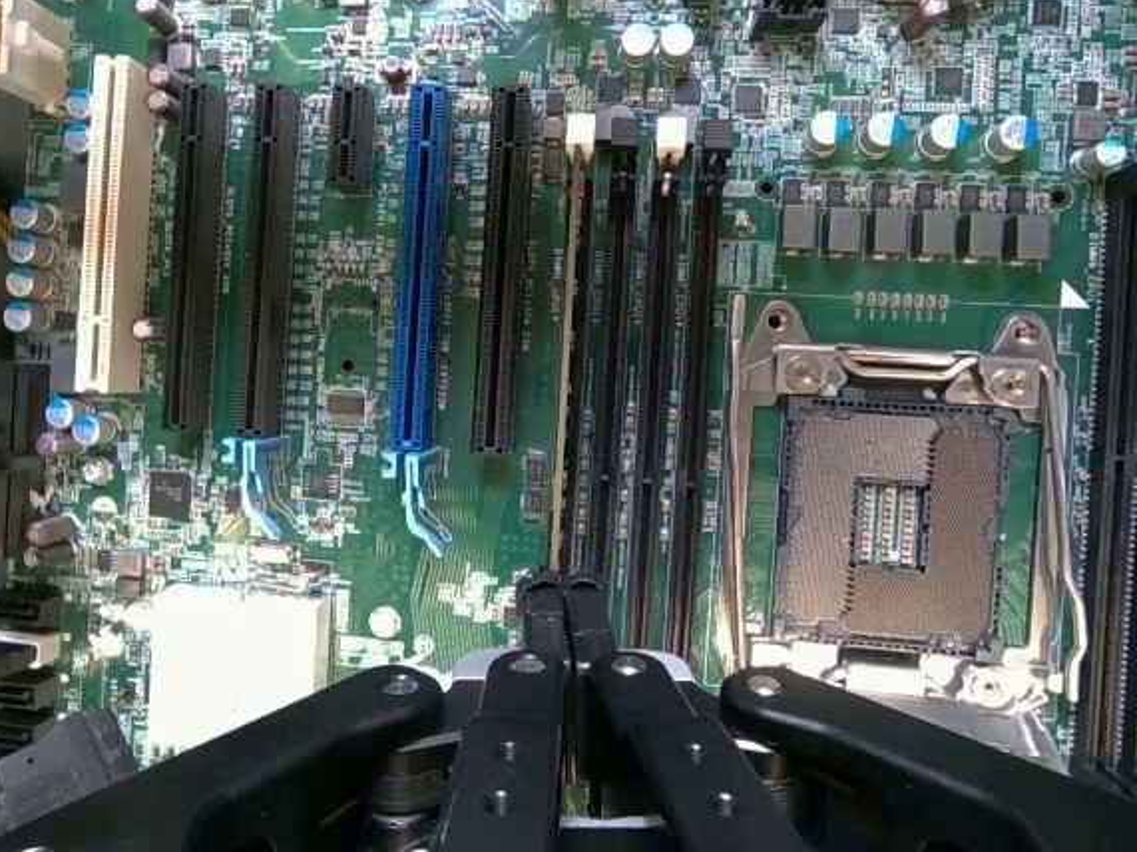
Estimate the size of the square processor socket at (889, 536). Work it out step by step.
Real size ≈ 5.6 cm
Opposite edges: (882, 643), (898, 405)
Apparent size = √((898 − 882)² + (643 − 405)²) = 239 px
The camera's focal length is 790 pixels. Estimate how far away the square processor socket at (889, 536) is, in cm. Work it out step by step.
Depth = focal length × real size / apparent size = 790 × 5.6 / 239 = 18.5 cm
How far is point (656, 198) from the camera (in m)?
0.188
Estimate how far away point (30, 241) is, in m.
0.205
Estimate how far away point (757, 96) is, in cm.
19.0
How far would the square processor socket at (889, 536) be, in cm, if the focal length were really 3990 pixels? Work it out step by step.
Depth = focal length × real size / apparent size = 3990 × 5.6 / 239 = 93.5 cm
